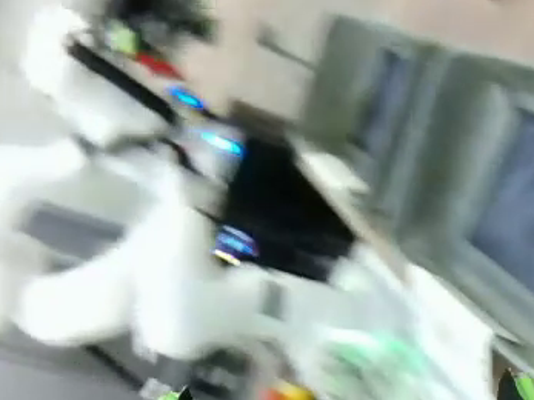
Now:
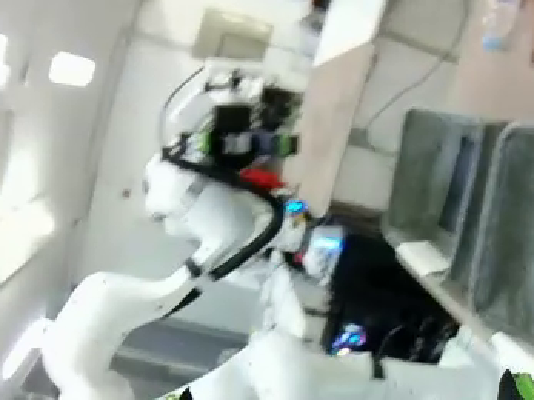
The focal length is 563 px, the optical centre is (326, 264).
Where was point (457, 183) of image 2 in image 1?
[379, 102]
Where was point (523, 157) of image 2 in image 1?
[464, 86]
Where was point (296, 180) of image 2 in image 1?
[197, 74]
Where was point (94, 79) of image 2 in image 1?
out of view
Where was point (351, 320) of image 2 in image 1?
[234, 225]
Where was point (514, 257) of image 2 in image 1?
[440, 190]
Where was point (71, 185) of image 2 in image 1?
out of view
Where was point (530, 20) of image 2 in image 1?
out of view
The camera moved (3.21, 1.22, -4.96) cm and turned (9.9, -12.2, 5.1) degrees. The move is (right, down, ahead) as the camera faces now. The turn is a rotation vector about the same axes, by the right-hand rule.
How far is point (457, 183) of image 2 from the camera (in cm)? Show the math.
Match in image 1: (379, 102)
Lens distortion: too large to triangulate
Depth: about 89.2 cm
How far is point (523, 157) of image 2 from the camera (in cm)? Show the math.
Match in image 1: (464, 86)
Lens distortion: too large to triangulate
Depth: about 59.3 cm
